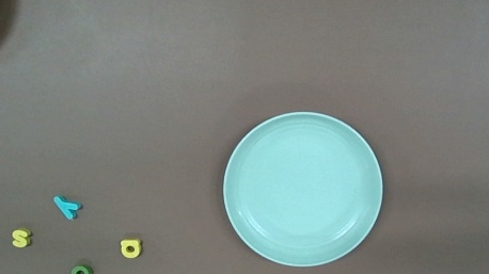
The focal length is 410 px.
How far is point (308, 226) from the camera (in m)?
0.55
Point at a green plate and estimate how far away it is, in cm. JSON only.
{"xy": [303, 190], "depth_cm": 53.6}
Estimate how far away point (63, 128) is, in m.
0.53
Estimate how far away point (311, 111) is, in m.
0.52
